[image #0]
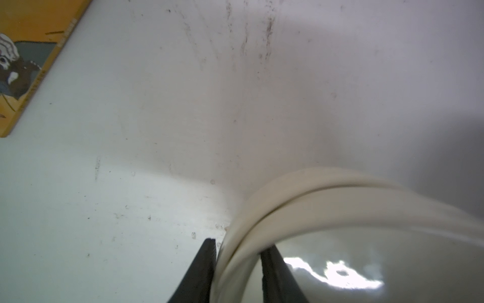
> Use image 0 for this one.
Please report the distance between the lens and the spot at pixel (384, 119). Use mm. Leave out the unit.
124
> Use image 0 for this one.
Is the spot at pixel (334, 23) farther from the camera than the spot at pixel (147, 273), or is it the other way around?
spot at pixel (147, 273)
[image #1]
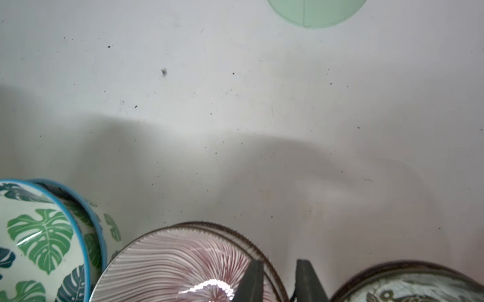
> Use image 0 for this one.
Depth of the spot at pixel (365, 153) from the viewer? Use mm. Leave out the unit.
127
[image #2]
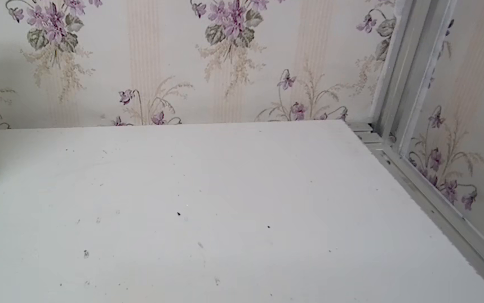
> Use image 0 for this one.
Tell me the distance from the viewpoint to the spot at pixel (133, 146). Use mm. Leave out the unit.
126
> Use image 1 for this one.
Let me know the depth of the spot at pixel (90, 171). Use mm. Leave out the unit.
234
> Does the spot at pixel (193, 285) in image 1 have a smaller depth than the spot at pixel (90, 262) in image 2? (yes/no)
Yes
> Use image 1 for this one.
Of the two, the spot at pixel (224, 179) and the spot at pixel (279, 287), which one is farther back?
spot at pixel (224, 179)
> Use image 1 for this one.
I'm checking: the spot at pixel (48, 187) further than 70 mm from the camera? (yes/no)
Yes
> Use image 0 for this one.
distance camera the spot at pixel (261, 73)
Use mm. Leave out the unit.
119
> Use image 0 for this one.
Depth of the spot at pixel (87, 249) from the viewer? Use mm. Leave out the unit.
137
